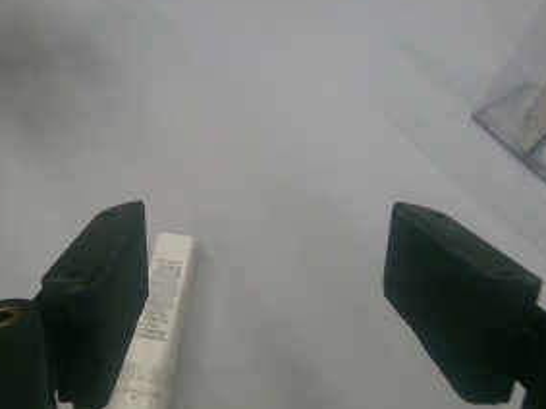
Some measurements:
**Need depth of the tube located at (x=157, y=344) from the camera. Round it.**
7 inches

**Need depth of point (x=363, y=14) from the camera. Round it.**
13 inches

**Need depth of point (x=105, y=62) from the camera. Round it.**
11 inches

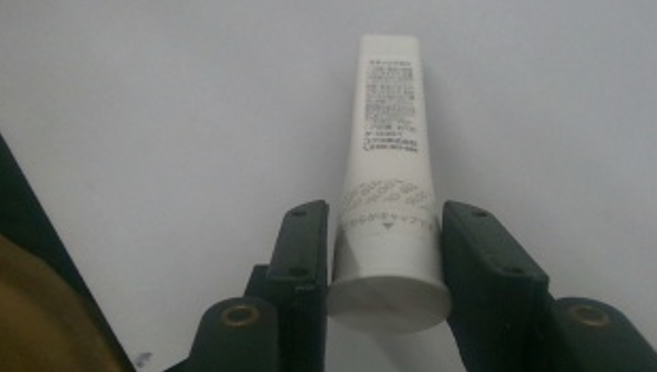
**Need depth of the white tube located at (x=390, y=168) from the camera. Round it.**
4 inches

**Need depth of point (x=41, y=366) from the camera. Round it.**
6 inches

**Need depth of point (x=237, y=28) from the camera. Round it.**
7 inches

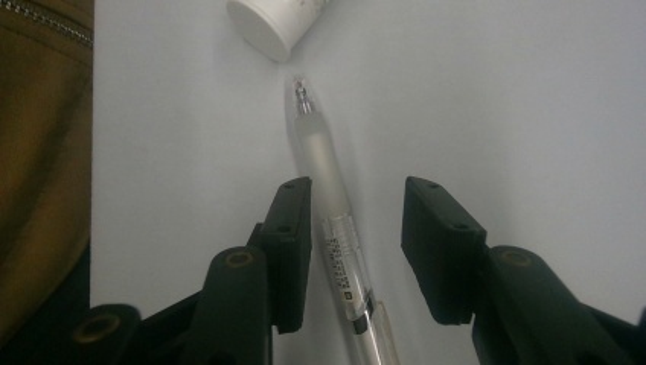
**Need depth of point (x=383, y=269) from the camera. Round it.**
5 inches

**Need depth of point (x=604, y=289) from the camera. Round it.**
5 inches

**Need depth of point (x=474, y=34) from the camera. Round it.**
5 inches

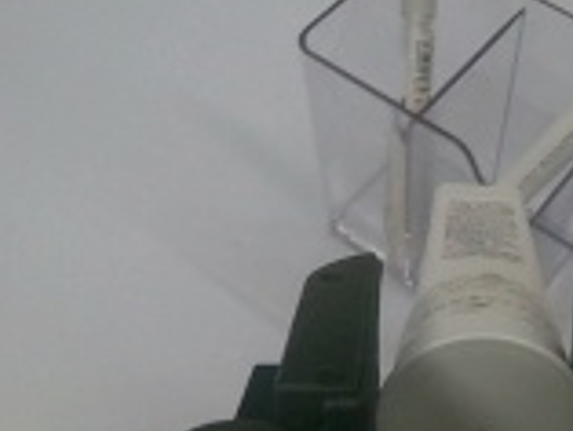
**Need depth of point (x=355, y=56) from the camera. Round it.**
10 inches

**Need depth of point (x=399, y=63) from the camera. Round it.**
11 inches

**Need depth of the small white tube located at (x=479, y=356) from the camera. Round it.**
3 inches

